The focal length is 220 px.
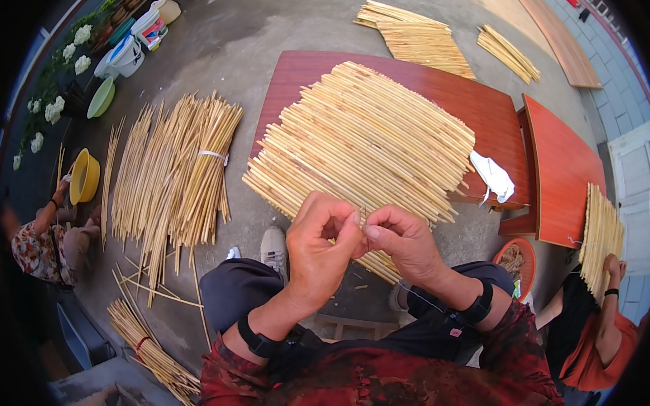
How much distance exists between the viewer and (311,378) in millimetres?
223

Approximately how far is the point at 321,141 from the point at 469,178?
1.358 feet

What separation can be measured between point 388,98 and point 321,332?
76.4cm

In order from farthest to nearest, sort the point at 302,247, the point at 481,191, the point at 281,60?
the point at 281,60, the point at 481,191, the point at 302,247

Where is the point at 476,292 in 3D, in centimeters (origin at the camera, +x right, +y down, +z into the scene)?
(20.1, 12.0, 22.6)

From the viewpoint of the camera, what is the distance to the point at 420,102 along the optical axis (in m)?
0.536

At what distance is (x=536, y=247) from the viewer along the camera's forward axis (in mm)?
647

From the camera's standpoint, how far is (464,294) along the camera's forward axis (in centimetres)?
22.4

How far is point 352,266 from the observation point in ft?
2.285

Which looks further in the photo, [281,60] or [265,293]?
[281,60]

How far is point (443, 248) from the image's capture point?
27.12 inches

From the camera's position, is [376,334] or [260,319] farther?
[376,334]

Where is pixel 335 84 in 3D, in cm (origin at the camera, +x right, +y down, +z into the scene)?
(2.8, -33.7, 56.4)

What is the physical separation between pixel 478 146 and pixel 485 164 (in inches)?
2.88

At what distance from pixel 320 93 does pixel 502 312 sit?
0.641 meters

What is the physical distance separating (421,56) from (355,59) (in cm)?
43.1

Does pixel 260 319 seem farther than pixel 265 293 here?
No

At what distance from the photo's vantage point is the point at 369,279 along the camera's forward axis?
687 millimetres

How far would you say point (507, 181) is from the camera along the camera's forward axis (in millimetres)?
481

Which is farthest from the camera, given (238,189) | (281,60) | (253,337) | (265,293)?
(238,189)

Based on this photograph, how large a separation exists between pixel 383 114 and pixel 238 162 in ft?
1.767

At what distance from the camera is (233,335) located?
0.228 m

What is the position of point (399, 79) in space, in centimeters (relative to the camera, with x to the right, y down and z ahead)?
(23.4, -39.5, 59.5)
